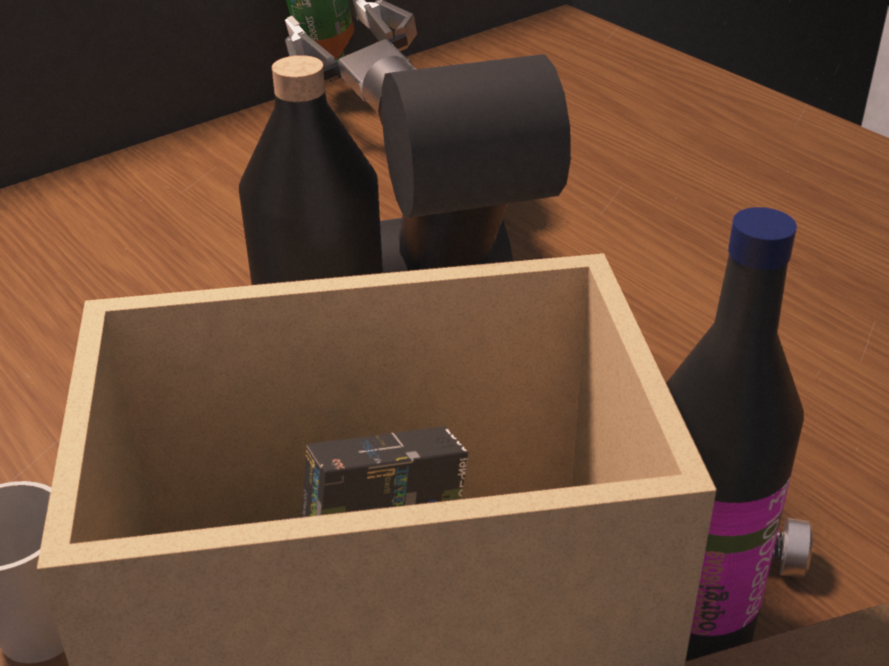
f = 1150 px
From the lens, the bottle near (325, 22) is about 124.1 cm away.
From the lens, the point at (181, 264) is about 107.6 cm away.
From the lens, the point at (247, 456) is about 71.8 cm away.
From the lens, the cup near (21, 578) is about 66.1 cm away.
From the lens, the point at (205, 434) is about 70.3 cm away.
From the lens, the point at (593, 48) is about 146.7 cm away.
Between the point at (337, 43) and the point at (814, 553), the one that lies farther from the camera is the point at (337, 43).
